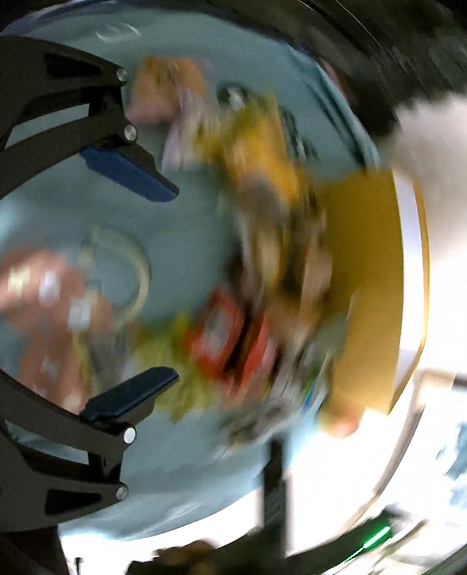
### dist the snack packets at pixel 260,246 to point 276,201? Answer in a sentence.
It comes to 4.2 centimeters.

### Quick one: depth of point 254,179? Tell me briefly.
Somewhere near 16.5 centimeters.

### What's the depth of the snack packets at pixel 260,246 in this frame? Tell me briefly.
19.0 centimeters.

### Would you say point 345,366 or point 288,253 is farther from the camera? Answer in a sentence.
Point 345,366 is further away.

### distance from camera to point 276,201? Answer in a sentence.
It's roughly 18.4 centimeters from the lens.

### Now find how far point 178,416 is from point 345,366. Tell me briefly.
Close to 22.6 centimeters.

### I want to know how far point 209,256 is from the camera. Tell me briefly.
About 20.4 centimeters from the camera.

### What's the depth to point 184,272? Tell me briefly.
Depth: 19.3 centimeters.

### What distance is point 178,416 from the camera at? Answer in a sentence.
I'd estimate 18.1 centimeters.

